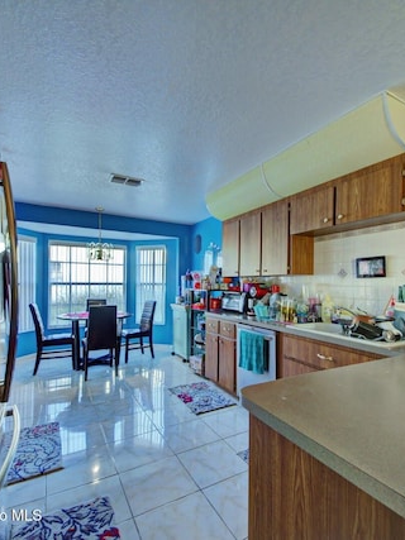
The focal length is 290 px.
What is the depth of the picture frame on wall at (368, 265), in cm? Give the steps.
Endpoints: (354, 266), (386, 266)
Real size ≈ 26.9 cm
Size in pixels = 386 − 354 = 32 px
Depth = focal length × real size ÷ size in pixels = 290 × 26.9 ÷ 32 = 243.8 cm
